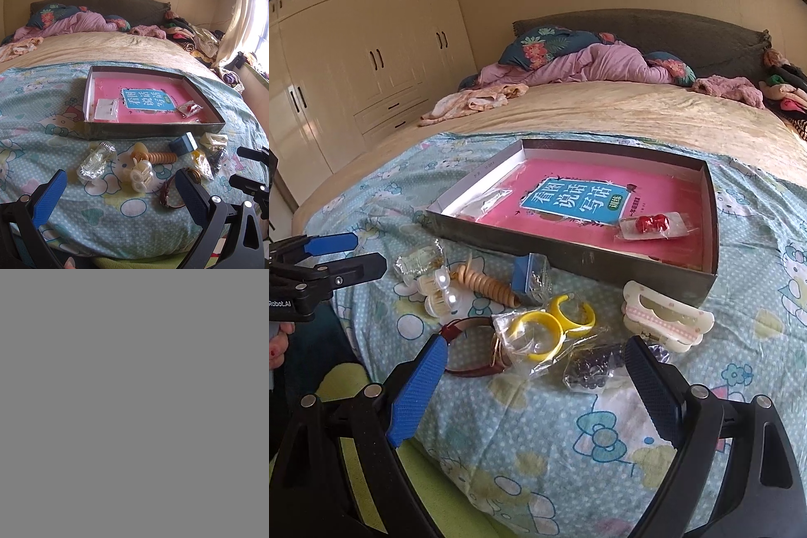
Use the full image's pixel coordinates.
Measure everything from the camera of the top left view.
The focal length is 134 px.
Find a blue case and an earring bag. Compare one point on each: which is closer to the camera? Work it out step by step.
Blue case: at (183, 144), depth ≈ 19.3 cm
Earring bag: at (106, 109), depth ≈ 24.6 cm
Depths: 19.3 < 24.6
Closer: blue case
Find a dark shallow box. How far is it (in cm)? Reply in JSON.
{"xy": [152, 127], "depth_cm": 20.3}
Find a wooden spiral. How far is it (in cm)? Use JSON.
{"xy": [161, 157], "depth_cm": 19.9}
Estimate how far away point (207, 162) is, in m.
0.18
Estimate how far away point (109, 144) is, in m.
0.19
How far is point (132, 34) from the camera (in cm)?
107.0
